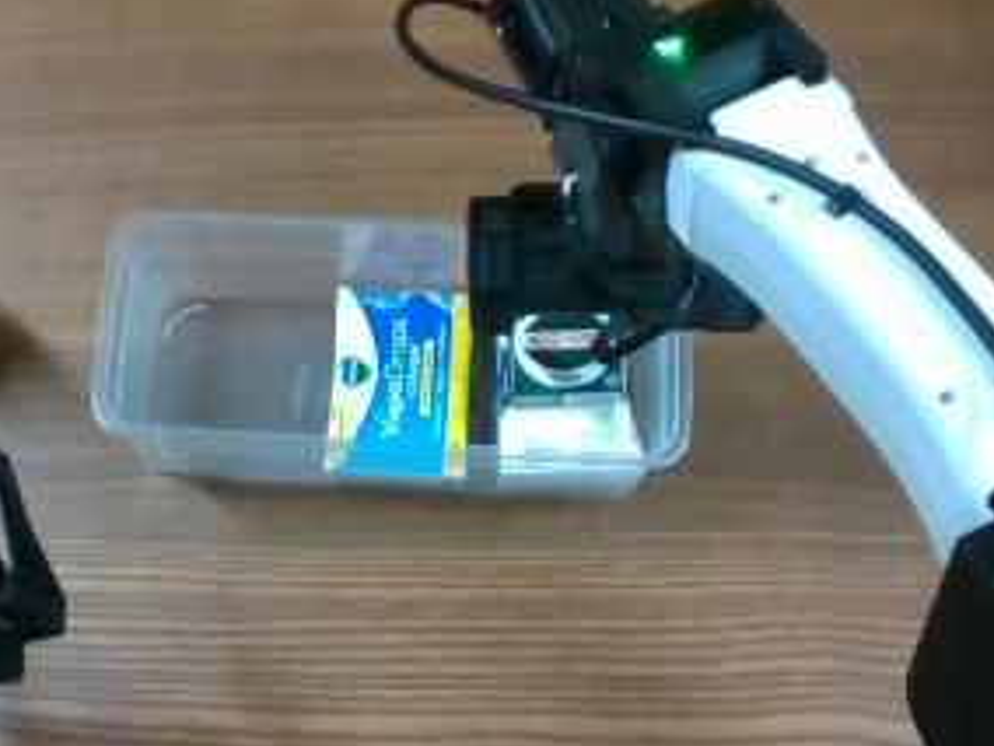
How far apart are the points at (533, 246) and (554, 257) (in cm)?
1.1
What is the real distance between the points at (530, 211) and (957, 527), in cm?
31.9
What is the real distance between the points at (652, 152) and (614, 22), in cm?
9.3
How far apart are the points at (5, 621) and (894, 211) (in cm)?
41.6
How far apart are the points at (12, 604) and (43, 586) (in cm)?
3.1
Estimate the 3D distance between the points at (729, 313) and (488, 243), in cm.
12.0
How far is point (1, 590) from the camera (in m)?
0.69
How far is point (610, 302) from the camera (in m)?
0.74
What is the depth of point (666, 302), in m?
0.74
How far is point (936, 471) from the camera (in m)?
0.49
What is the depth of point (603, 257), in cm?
70.0
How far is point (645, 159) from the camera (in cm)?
58.3
